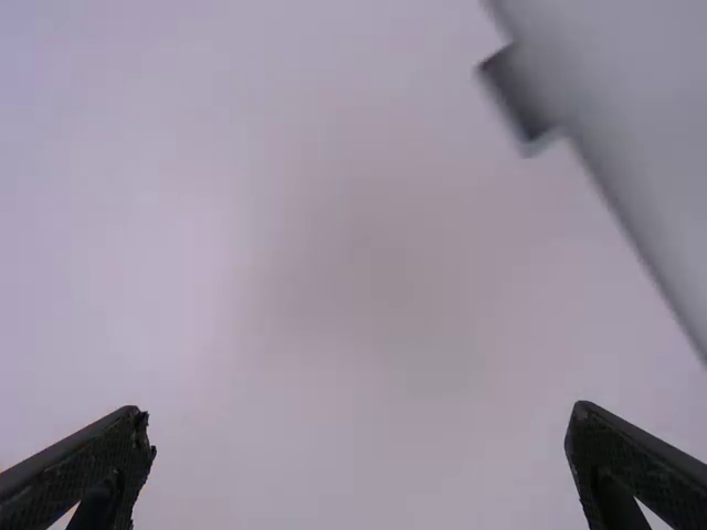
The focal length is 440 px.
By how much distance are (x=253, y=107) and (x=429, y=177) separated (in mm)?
111

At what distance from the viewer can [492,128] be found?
0.882 ft

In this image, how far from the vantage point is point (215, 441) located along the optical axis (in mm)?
253

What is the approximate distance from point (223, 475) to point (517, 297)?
21.1 centimetres

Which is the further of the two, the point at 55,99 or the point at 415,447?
the point at 415,447

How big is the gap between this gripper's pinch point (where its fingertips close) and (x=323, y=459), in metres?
0.19

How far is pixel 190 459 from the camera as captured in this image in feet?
0.83

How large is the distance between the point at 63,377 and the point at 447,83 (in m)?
0.28

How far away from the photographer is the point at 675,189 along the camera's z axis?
0.26 metres

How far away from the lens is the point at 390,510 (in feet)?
0.89

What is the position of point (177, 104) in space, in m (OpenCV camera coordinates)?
(-0.099, -0.093, 0.240)

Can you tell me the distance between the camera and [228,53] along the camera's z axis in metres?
0.24

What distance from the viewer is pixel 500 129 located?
0.27 meters

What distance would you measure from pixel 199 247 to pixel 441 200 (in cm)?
14.6

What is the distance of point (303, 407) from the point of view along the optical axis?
26.0cm

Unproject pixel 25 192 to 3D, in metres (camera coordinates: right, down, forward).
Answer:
(-0.177, -0.042, 0.231)

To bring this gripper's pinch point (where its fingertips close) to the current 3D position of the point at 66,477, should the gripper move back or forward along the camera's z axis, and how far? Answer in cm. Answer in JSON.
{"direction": "back", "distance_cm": 2.5}

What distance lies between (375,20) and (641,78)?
155 millimetres

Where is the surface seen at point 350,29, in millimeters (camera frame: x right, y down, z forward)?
(-2, -141, 252)

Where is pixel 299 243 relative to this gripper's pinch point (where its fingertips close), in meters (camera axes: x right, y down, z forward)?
(-0.033, -0.050, 0.160)

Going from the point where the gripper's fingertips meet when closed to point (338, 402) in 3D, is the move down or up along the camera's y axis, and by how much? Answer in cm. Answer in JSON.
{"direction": "down", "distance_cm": 4.6}

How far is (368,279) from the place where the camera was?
10.31 inches

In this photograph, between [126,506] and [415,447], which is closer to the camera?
[126,506]

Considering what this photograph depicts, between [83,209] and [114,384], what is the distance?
0.10 meters

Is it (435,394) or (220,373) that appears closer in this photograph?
(220,373)
